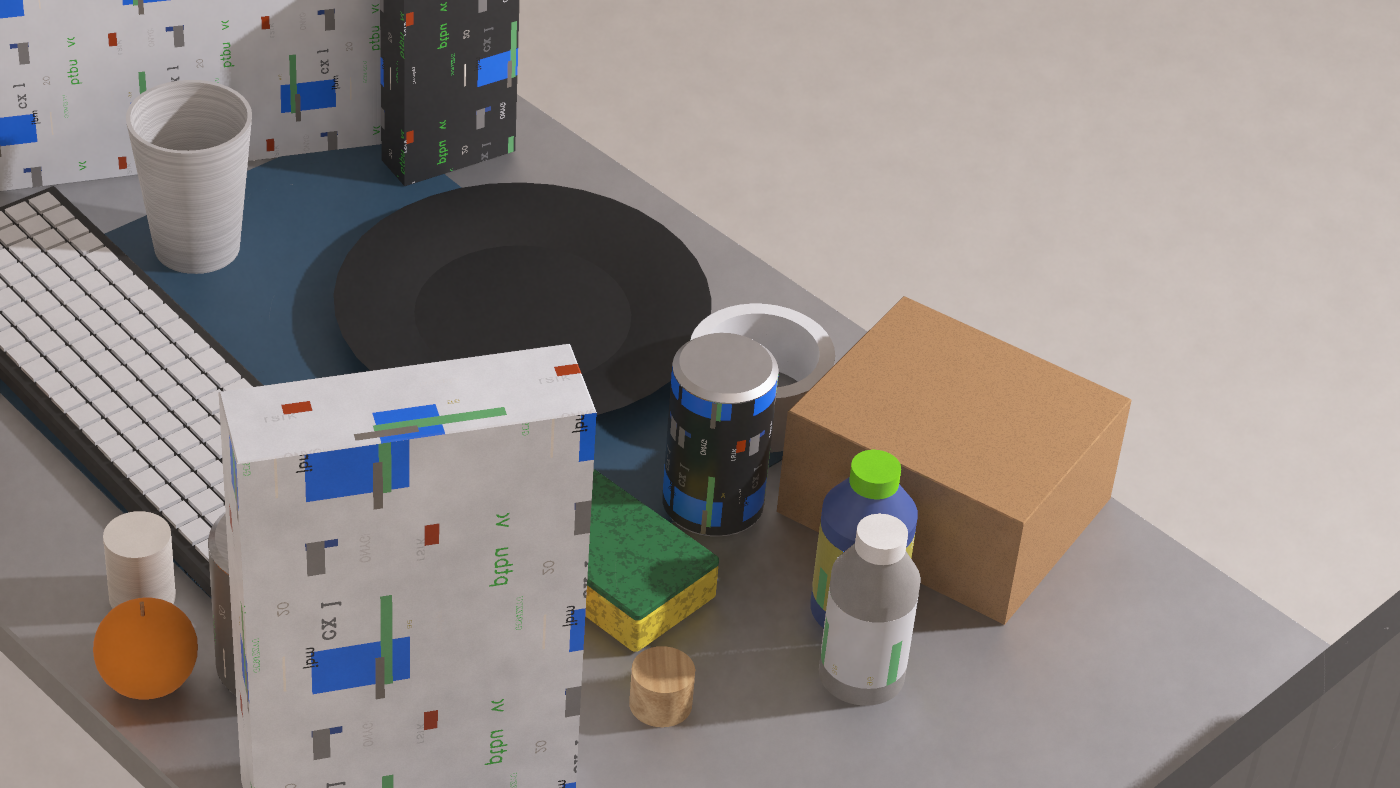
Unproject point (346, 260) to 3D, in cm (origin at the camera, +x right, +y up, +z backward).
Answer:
(-24.5, 9.3, -203.7)

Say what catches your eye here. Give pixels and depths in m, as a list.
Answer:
- cylinder (662,686): 1.740 m
- box (962,450): 1.827 m

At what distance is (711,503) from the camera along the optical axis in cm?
185.6

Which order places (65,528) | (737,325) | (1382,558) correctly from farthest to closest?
(1382,558)
(737,325)
(65,528)

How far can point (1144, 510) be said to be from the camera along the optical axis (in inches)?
121.76

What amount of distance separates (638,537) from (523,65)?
1876 mm

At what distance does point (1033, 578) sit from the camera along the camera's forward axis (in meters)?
1.851

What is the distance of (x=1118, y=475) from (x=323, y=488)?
69.19 inches

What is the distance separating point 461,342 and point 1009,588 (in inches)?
16.85

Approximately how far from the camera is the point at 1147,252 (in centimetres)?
342.6

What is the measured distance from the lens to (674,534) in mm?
1830

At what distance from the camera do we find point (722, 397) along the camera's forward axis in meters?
1.800

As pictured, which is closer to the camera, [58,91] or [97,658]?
[97,658]

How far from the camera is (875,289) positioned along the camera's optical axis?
10.963ft

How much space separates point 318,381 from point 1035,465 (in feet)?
1.670

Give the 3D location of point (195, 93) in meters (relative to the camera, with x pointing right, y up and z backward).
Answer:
(-0.348, 0.207, -2.026)

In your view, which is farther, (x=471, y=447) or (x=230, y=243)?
(x=230, y=243)

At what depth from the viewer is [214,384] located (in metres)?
1.938
